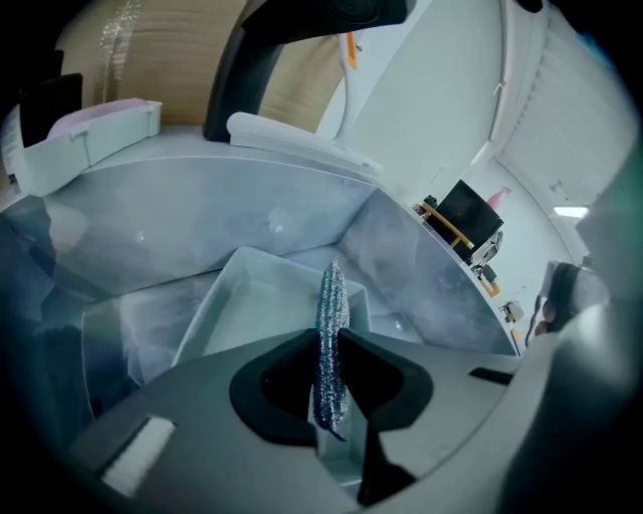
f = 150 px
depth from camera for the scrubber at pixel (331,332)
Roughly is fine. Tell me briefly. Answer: The camera is 10 cm from the scrubber at pixel (331,332).
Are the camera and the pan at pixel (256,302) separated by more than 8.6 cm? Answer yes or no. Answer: Yes
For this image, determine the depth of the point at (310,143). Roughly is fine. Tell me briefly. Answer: That's 13 cm.
